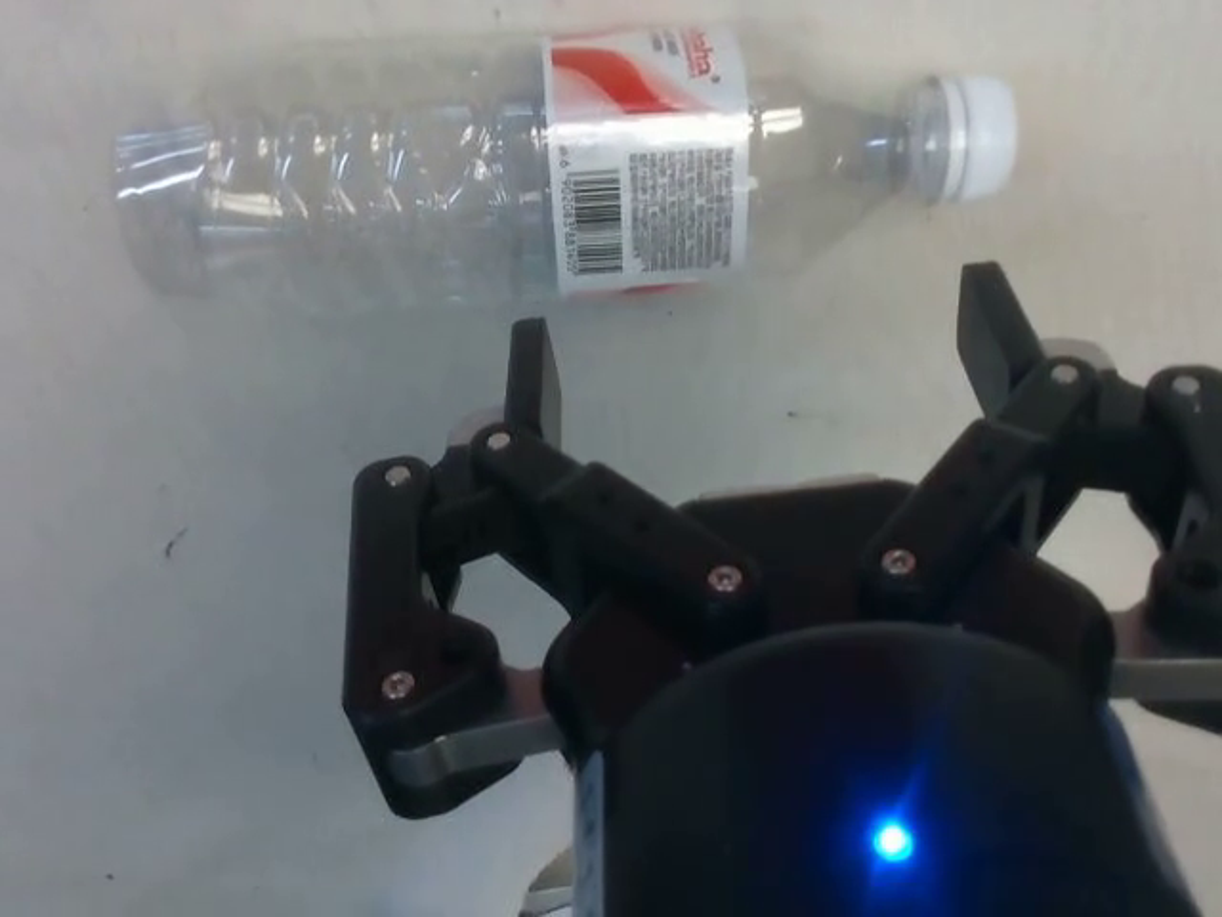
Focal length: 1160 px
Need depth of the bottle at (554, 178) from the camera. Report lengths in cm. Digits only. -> 28.1
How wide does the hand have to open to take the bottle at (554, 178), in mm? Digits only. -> 62
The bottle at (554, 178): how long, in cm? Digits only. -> 24.9
